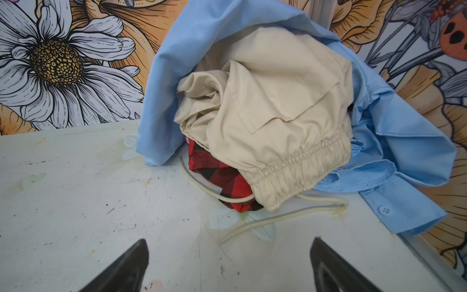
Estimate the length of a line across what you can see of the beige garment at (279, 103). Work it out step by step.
Real span ≈ 18.1 cm
Opposite edges: (226, 163), (329, 49)
Span in pixels = √((329 − 226)² + (163 − 49)²) = 154 px
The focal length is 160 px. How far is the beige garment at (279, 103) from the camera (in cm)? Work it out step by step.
Distance from the camera = focal length × real span ÷ span in pixels = 160 × 18.1 ÷ 154 = 18.8 cm
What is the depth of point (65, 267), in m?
0.180
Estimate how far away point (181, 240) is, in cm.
19.5
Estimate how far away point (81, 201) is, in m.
0.244
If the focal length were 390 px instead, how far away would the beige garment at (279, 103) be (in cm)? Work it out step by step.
Distance from the camera = focal length × real span ÷ span in pixels = 390 × 18.1 ÷ 154 = 45.8 cm
